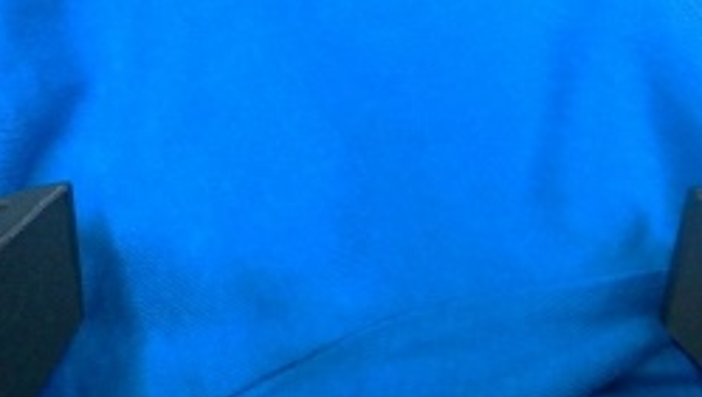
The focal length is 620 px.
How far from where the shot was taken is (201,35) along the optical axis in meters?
0.109

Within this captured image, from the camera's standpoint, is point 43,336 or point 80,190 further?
point 80,190

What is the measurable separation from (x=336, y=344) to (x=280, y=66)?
0.158ft

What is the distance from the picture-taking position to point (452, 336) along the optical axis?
9.2 cm

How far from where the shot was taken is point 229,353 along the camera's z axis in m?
0.090

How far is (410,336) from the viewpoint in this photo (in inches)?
3.62

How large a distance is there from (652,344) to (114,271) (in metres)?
0.080

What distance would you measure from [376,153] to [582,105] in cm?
3.5

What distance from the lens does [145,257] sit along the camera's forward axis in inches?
3.70

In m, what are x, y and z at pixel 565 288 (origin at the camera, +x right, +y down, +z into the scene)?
(0.031, 0.013, 0.093)

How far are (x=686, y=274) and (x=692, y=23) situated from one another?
0.154 feet

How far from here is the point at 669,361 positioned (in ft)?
0.299

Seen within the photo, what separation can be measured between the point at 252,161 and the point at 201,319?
2.6cm

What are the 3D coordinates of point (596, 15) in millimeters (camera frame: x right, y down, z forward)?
(43, -32, 109)

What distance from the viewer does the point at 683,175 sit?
0.325 feet

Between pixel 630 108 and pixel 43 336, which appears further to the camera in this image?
pixel 630 108

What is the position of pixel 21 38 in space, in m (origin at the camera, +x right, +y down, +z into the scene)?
(-0.060, -0.029, 0.105)

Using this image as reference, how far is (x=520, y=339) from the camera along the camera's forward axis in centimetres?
9.1

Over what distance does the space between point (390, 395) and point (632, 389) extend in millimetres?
34

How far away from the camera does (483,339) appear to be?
9.1cm
